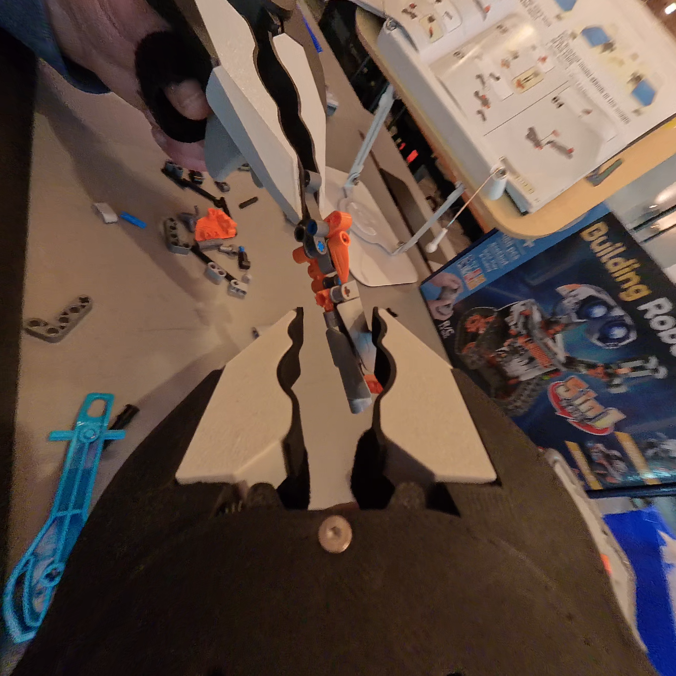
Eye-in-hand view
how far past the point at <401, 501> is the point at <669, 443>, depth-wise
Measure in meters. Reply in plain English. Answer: 0.193 metres behind.
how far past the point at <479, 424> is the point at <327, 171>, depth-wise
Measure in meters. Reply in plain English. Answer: 0.377 metres behind.
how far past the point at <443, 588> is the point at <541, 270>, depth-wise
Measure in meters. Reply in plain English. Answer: 0.292 metres behind.
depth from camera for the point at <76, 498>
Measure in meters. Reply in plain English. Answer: Estimated at 0.129 metres.
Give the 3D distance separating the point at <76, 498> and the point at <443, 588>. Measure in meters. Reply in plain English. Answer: It comes to 0.164 metres.
